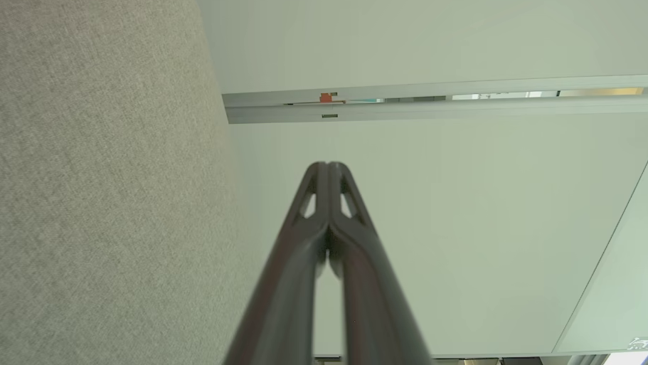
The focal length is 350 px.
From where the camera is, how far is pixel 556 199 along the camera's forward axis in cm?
87.6

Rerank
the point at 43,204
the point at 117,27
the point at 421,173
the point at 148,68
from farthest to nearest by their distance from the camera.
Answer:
the point at 421,173
the point at 148,68
the point at 117,27
the point at 43,204

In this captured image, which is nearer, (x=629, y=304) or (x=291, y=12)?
(x=291, y=12)

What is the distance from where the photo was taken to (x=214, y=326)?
14.51 inches

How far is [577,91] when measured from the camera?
70.8 centimetres

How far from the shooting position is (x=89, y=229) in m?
0.195

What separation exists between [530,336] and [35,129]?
4.770ft

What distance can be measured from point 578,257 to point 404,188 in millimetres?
557

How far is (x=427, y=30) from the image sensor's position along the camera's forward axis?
649 mm

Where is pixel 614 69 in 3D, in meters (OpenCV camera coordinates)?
(0.587, -0.228, 0.674)

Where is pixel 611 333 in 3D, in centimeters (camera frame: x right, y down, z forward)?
(95.0, 49.9, 116.3)

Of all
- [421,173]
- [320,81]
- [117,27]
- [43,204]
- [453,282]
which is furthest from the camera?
[453,282]

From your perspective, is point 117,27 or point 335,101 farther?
point 335,101

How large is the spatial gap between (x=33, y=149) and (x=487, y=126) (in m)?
0.796

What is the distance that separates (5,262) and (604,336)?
156.8 centimetres

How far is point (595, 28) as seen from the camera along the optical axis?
0.631 m

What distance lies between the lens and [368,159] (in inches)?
32.52

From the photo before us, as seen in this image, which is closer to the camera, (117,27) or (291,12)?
(117,27)

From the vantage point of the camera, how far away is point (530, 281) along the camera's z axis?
1051 mm

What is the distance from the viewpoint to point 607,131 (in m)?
0.758

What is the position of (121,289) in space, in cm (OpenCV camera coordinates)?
(-12.9, 6.9, 22.3)

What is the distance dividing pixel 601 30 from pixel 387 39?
408mm

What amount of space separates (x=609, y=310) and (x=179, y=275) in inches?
52.58
